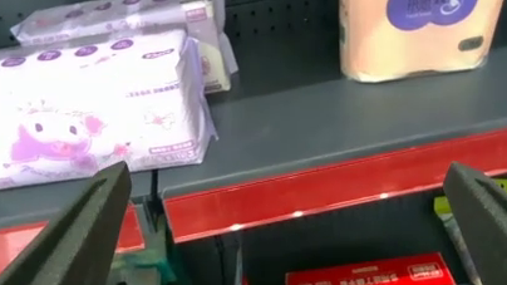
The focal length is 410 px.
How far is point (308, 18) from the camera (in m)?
0.583
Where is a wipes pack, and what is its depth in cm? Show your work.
Pixel: (65, 108)
Edges: (60, 42), (78, 177)
Size in pixels = sqrt((78 - 60)^2 + (177 - 42)^2) = 136 px
Actual size: about 12.5 cm
Distance = focal length * actual size / size in pixels = 410 * 12.5 / 136 = 37.7 cm
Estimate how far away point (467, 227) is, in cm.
11.3
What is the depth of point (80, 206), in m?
0.109
